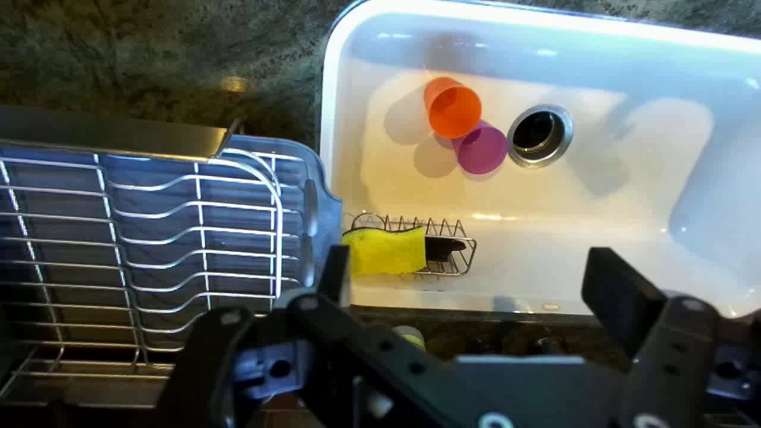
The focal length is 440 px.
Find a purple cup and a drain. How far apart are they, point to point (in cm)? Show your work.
Purple cup: pixel (482, 146), depth ≈ 64.7 cm
Drain: pixel (540, 135), depth ≈ 70.8 cm
Difference in the image plane ≈ 11.1 cm
Depth difference = 70.8 − 64.7 = 6.1 cm
Total distance = √(difference in the image plane² + depth difference²) = √(11.1² + 6.1²) = 12.7 cm
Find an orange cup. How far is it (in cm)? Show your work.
Position in the image: (453, 103)
Edge pixels: (427, 112), (479, 100)
Span in the image = √((479 − 427)² + (112 − 100)²) = 53 px
Physical span ≈ 7.5 cm
Distance from the camera = focal length × physical span ÷ span in the image = 440 × 7.5 ÷ 53 = 62.3 cm
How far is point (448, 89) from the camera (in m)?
0.63
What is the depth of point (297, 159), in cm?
43.4
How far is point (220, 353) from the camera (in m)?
0.10
